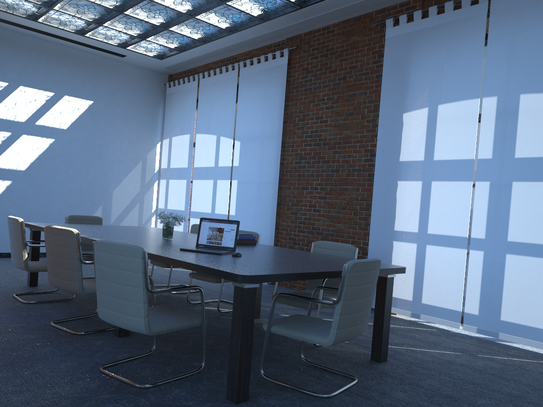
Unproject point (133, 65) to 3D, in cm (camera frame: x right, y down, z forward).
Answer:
(-287, -325, 976)

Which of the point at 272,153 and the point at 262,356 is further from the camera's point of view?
the point at 272,153

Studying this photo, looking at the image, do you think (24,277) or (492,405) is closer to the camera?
(492,405)

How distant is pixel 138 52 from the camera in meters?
8.93

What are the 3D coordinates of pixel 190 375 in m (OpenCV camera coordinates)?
(-0.57, 1.07, 3.28)

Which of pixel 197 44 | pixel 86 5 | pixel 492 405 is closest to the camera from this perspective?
pixel 492 405

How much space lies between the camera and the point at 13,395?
277 cm

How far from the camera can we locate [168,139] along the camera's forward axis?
33.0 feet

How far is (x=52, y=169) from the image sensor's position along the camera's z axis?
8.82 meters

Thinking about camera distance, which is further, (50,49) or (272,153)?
(50,49)

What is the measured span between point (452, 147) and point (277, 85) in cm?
327

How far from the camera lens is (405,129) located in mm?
5852

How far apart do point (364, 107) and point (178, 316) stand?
14.0 feet

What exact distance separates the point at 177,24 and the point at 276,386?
613cm

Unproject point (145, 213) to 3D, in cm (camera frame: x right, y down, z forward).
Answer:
(-274, -18, 1018)

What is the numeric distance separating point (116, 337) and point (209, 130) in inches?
221

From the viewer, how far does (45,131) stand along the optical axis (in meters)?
8.70

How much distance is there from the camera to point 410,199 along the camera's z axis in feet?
18.9

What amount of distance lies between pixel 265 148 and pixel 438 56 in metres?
3.10

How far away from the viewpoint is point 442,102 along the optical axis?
18.1ft

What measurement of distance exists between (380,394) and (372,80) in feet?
14.5

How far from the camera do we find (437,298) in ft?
17.9

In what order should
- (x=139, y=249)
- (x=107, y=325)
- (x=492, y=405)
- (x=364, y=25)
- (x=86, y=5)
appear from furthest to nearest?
(x=86, y=5)
(x=364, y=25)
(x=107, y=325)
(x=492, y=405)
(x=139, y=249)
